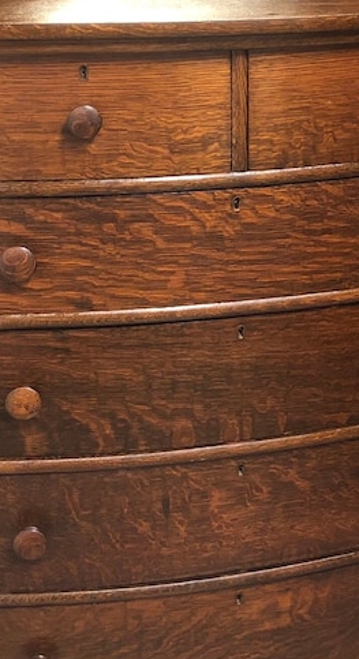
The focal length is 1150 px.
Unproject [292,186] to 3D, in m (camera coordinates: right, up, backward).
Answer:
(0.14, 0.18, -1.44)

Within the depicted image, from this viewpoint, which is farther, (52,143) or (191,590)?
(191,590)

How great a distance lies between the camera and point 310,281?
1509 mm

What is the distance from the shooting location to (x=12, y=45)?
1.30 m

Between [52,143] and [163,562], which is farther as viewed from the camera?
[163,562]

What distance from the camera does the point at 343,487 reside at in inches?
65.0

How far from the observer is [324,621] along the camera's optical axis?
1.72 metres

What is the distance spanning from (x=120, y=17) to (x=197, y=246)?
0.30 metres

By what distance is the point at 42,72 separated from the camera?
1.34m

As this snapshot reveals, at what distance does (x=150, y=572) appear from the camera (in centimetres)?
163

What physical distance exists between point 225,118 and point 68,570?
65 centimetres

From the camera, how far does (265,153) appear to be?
1.42m

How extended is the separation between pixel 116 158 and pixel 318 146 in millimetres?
257

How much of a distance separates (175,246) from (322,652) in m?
0.68

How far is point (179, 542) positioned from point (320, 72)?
26.2 inches

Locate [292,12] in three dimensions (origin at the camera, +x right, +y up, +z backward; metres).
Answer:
(0.13, 0.38, -1.34)

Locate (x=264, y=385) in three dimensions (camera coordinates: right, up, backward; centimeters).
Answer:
(11, -7, -155)

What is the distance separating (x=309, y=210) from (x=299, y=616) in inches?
24.0

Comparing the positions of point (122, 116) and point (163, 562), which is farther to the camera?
point (163, 562)

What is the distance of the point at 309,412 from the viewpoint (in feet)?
5.21

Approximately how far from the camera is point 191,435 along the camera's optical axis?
1559mm
